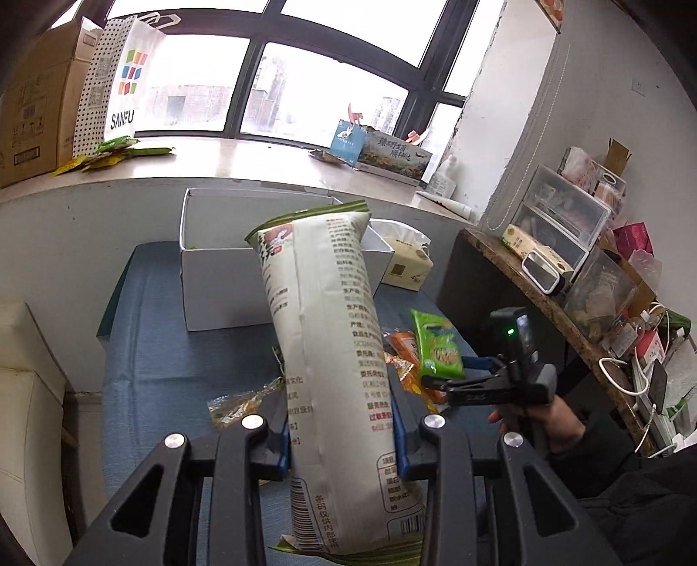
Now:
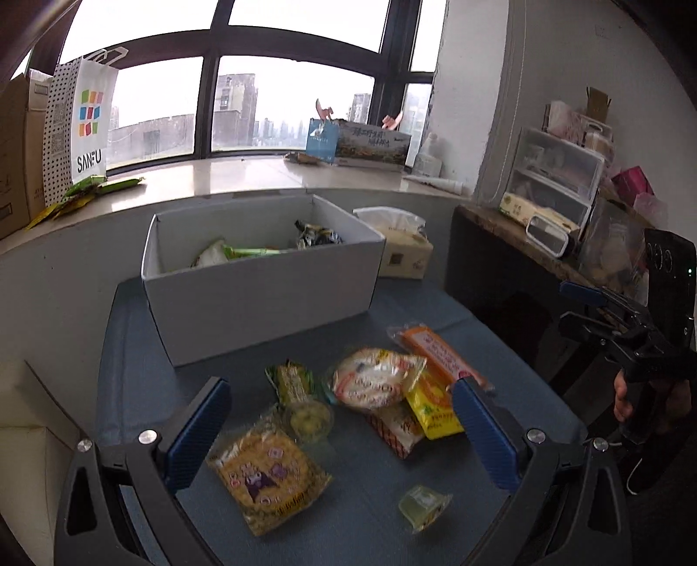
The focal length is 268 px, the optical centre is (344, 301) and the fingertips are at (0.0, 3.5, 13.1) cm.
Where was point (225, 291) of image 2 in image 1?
[251, 274]
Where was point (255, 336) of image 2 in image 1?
[266, 316]
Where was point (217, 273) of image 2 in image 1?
[248, 256]
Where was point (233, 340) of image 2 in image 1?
[246, 316]
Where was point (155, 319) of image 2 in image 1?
[183, 287]
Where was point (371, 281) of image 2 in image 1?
[374, 287]
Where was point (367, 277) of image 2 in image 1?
[372, 282]
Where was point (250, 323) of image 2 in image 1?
[265, 304]
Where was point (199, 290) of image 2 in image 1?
[230, 269]
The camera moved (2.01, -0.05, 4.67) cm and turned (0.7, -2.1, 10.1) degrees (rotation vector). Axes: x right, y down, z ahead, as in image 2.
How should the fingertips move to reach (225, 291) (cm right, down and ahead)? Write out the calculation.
Same point in image 1: (251, 274)
Lens distortion: too large to triangulate
Estimated depth ≈ 25.0 cm
Right of the camera ≈ -11.9 cm
Down from the camera ≈ -1.0 cm
From the fingertips = (right, down, depth) − fingertips = (-11.9, -1.0, 25.0) − (0.0, 3.5, 13.1) = (-11.9, -4.5, 11.9) cm
Between the fingers? no
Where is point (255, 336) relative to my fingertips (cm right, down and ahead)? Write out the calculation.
Same point in image 1: (266, 316)
Lens distortion: too large to triangulate
Estimated depth ≈ 30.9 cm
Right of the camera ≈ -10.7 cm
Down from the camera ≈ 4.2 cm
From the fingertips = (right, down, depth) − fingertips = (-10.7, 4.2, 30.9) − (0.0, 3.5, 13.1) = (-10.7, 0.7, 17.8) cm
Between the fingers? no
